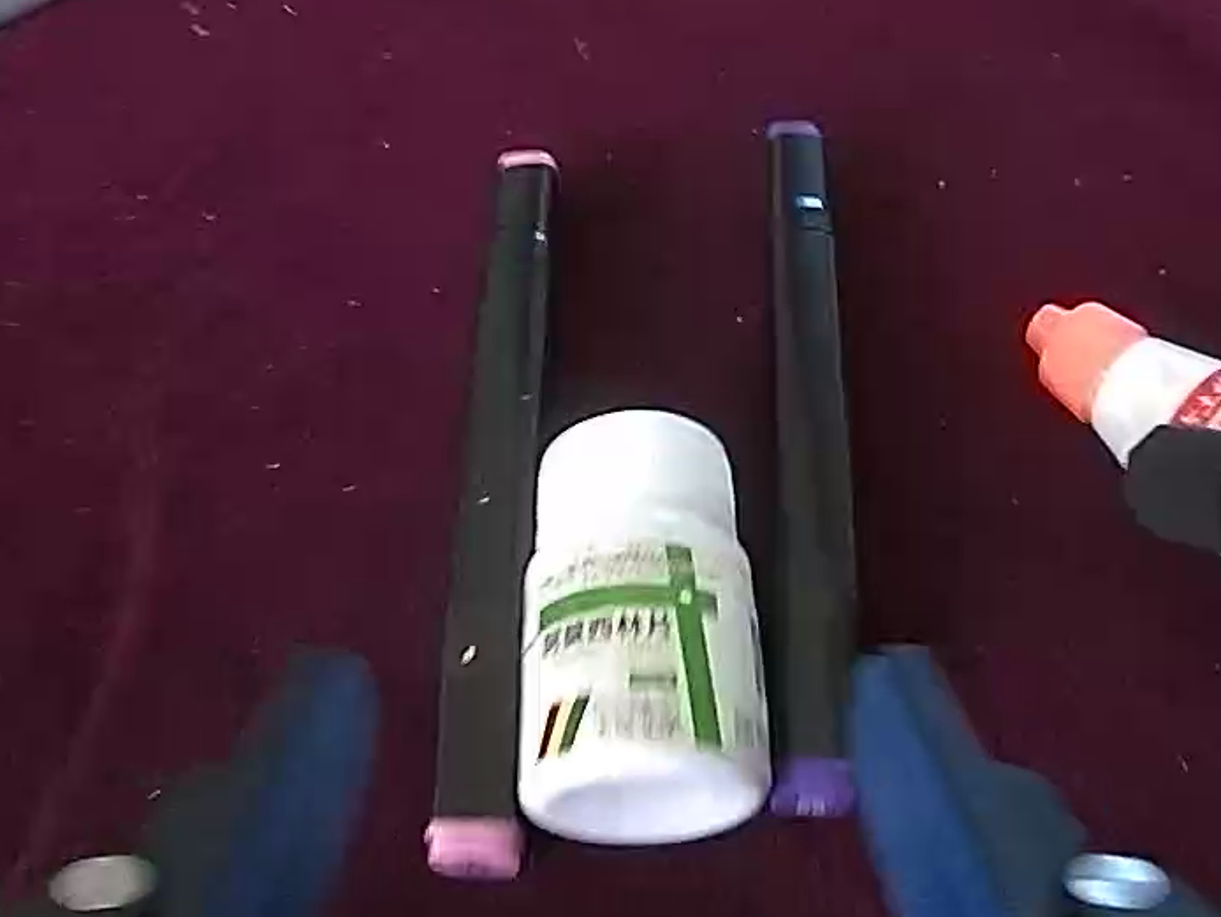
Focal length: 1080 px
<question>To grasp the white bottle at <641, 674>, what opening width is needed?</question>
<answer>Best guess: 3 cm.</answer>
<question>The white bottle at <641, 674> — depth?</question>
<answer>Approximately 14 cm.</answer>
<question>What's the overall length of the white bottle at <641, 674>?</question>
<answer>Estimated 6 cm.</answer>
